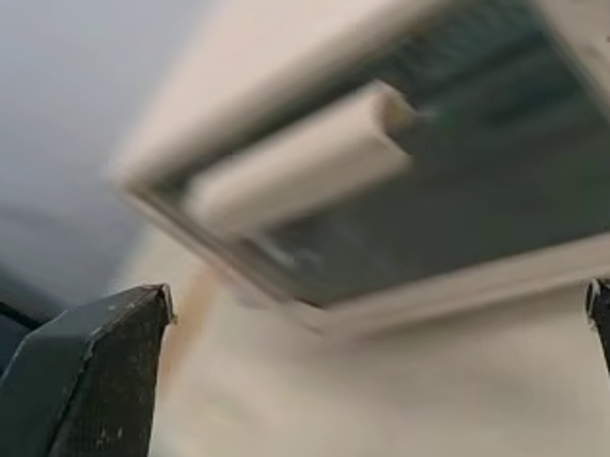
Operator: Tell me which of the surface at (130,454) and the surface at (252,256) sits nearer to the lens.
Robot: surface at (130,454)
Operator: The surface at (516,59): less than 20 centimetres from camera? Write 1 for yes and 0 for no.
Robot: 0
Operator: Does the surface at (142,355) fall at a range of less than 20 centimetres from the camera? Write 1 for yes and 0 for no.
Robot: 1
Operator: Between the surface at (597,142) and the surface at (272,70), which is further from where the shot was taken?
Robot: surface at (272,70)
Operator: What's the camera depth reading for the surface at (84,432), in cm?
Robot: 7.0
Operator: How far apart are the surface at (597,142) and the surface at (272,70) in real space, point to point, in cm?
Robot: 14.0
